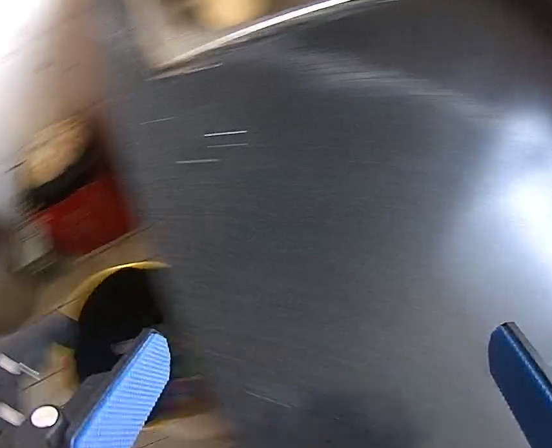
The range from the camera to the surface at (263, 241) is ten inches.
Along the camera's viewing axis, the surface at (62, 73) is thirty-six inches out.
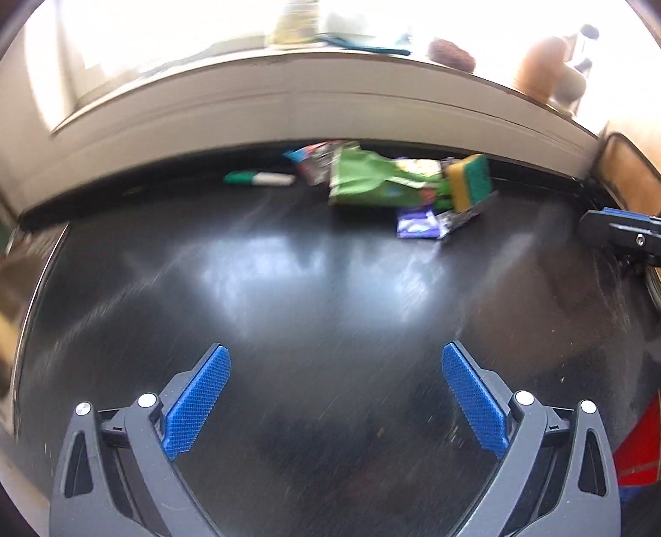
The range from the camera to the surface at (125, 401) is seven inches.
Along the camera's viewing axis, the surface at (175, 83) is nine inches out.
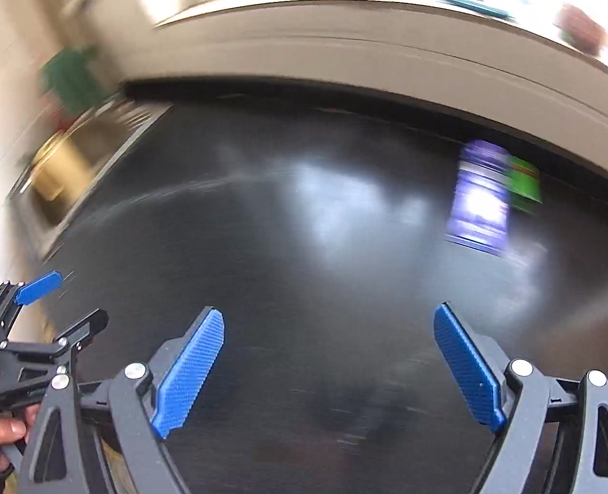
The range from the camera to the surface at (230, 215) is fourteen inches.
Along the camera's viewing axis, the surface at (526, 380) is two inches out.
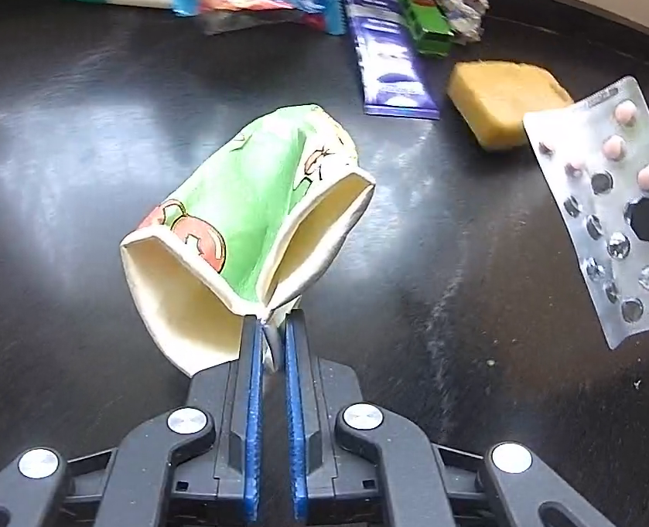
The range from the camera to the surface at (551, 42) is sixteen inches.
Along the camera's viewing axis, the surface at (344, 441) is three inches out.
